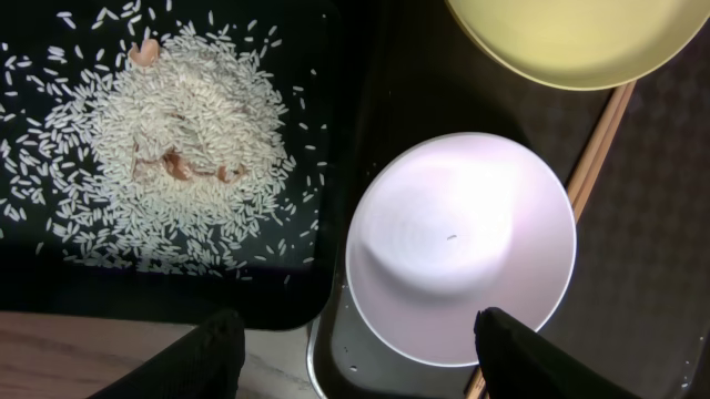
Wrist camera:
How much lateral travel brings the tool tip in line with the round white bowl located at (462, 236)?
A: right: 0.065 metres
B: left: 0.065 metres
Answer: A: right: 0.065 metres
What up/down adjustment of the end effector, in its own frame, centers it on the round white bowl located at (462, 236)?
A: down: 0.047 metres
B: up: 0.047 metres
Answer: A: down: 0.047 metres
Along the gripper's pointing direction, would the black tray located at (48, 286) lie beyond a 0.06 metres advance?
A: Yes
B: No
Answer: A: Yes
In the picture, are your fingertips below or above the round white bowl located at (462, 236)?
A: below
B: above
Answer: A: below
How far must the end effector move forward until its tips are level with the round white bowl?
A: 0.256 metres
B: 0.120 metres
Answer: B: 0.120 metres
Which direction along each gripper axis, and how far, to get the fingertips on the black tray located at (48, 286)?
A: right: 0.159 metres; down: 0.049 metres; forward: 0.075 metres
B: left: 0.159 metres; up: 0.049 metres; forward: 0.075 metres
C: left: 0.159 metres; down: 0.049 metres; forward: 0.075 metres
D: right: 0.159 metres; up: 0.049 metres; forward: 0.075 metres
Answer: C: left: 0.159 metres; down: 0.049 metres; forward: 0.075 metres
